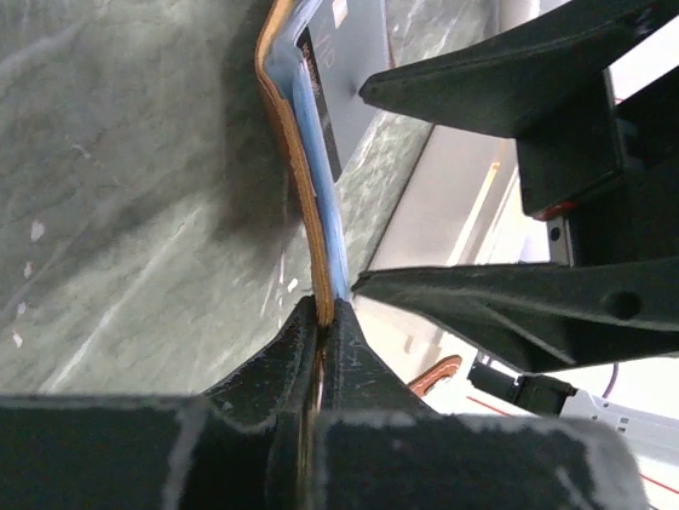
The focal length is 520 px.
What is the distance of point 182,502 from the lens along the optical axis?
3.3 centimetres

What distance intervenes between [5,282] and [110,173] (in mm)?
38

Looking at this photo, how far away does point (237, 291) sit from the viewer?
21.1 cm

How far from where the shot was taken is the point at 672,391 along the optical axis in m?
0.794

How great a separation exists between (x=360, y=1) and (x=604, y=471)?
0.619ft

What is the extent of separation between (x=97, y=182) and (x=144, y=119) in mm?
22

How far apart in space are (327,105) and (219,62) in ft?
0.151

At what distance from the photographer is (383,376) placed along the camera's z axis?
9.0 centimetres

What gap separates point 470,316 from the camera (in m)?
0.181

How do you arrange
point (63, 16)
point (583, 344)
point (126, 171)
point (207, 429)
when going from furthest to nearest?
point (583, 344), point (126, 171), point (63, 16), point (207, 429)

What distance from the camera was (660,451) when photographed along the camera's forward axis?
0.481 m

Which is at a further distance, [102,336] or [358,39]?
[358,39]

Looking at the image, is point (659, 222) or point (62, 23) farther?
point (659, 222)

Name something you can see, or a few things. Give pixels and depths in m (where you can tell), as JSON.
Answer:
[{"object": "card holder", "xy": [277, 112]}, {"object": "white tray", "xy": [446, 198], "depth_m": 0.304}, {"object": "dark grey card", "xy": [354, 63], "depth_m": 0.198}]

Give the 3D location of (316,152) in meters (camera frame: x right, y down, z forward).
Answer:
(-0.006, -0.027, 0.135)

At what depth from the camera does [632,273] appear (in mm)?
140

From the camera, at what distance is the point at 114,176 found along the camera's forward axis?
0.145 meters

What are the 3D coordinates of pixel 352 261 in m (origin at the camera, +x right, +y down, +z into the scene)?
(0.008, 0.003, 0.293)
